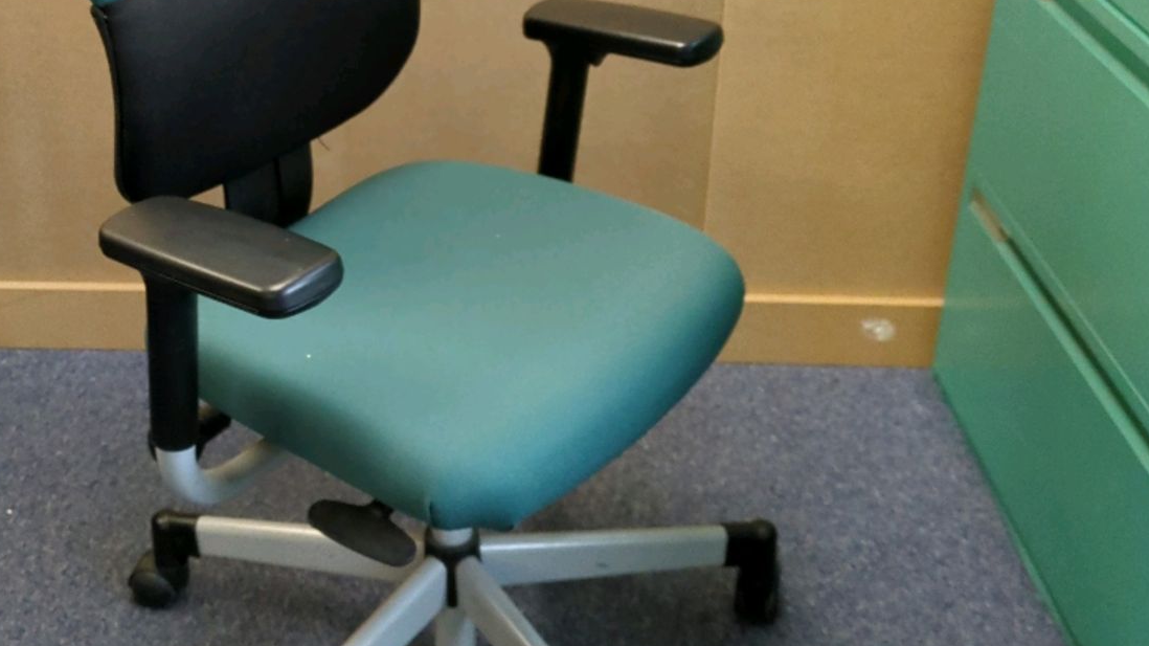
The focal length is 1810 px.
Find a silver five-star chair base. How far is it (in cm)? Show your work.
Location: (456, 624)
Edge pixels: (137, 594), (770, 618)
Apparent span = √((770 - 137)² + (618 - 594)²) = 633 px
True span ≈ 60.0 cm
Distance = focal length × true span / apparent span = 1810 × 60.0 / 633 = 171.6 cm
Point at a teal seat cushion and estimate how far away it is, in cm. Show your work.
Location: (476, 338)
Edge pixels: (203, 395), (742, 290)
Apparent span = √((742 - 203)² + (395 - 290)²) = 549 px
True span ≈ 46.4 cm
Distance = focal length × true span / apparent span = 1810 × 46.4 / 549 = 153.0 cm
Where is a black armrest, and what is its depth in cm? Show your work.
Location: (213, 272)
Edge pixels: (151, 445), (255, 218)
Apparent span = √((255 - 151)² + (445 - 218)²) = 250 px
True span ≈ 18.4 cm
Distance = focal length × true span / apparent span = 1810 × 18.4 / 250 = 133.2 cm
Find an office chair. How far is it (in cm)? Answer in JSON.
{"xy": [262, 52], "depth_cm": 161.4}
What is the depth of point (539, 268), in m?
1.625
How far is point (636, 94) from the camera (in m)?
2.216
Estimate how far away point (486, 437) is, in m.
1.409
